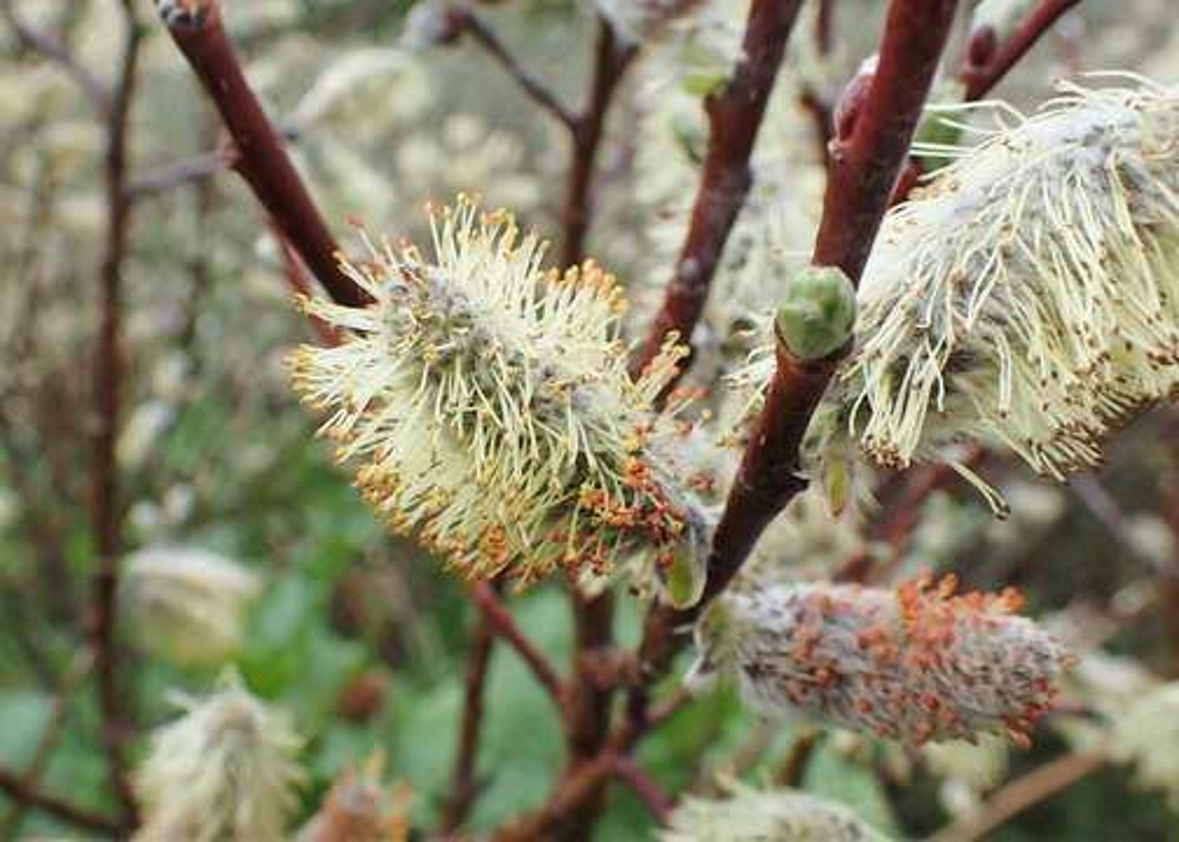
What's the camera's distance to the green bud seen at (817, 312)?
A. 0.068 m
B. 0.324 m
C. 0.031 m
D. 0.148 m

D

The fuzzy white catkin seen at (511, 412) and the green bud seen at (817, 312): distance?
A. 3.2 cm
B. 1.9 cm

A

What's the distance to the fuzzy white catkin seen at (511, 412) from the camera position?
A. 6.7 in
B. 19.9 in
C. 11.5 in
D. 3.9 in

A

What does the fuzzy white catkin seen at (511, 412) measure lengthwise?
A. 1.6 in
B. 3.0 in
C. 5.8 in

A

